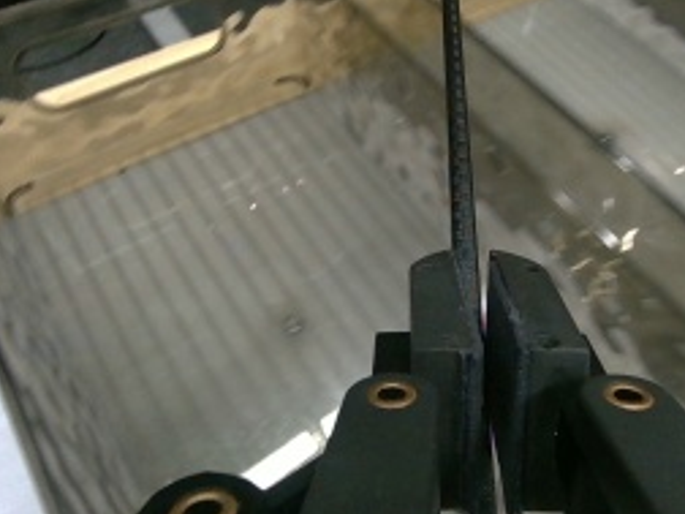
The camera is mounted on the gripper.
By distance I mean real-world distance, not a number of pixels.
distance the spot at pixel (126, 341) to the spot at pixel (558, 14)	29.3 cm
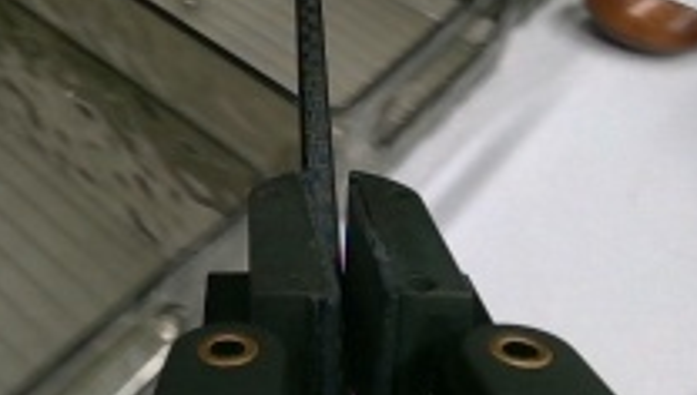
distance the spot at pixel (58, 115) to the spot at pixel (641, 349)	21.8 cm
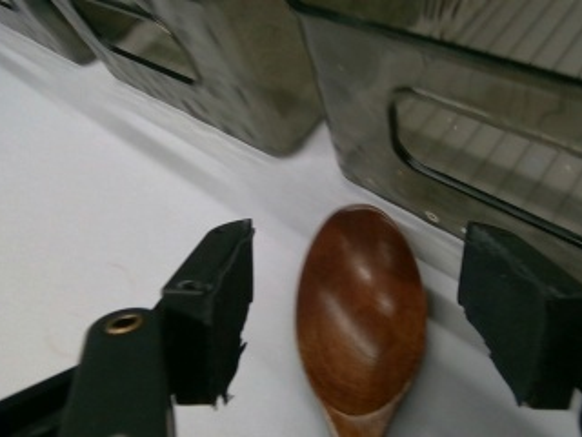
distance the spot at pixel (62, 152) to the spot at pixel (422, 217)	19.8 cm
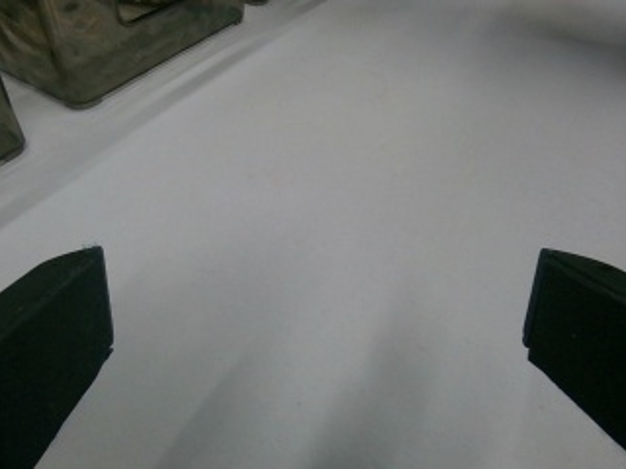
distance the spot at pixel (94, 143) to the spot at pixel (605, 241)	23.9 cm
